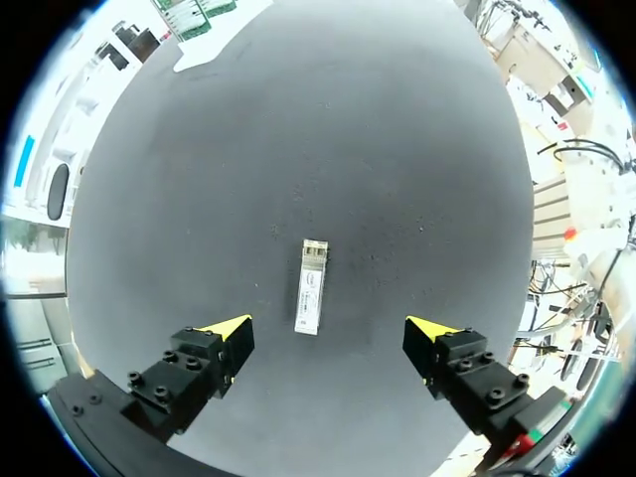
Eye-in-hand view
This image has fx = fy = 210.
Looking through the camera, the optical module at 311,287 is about 11.7 centimetres away.
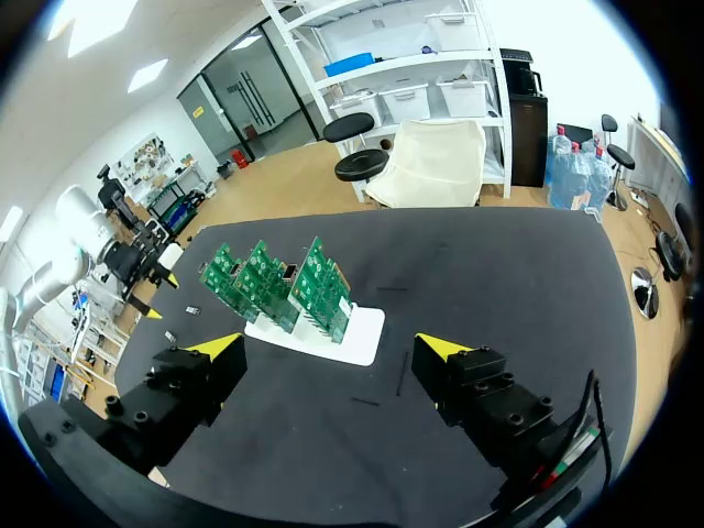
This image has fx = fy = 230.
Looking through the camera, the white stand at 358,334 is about 28.5 centimetres away.
